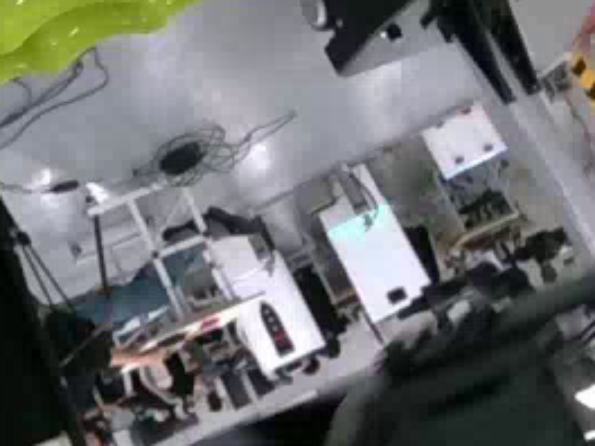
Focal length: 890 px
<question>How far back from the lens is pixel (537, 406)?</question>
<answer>Roughly 19.0 cm</answer>
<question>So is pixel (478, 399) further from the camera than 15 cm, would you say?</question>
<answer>Yes</answer>
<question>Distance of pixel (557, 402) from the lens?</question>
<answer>Roughly 19.1 cm</answer>
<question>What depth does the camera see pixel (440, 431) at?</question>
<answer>Roughly 19.0 cm</answer>
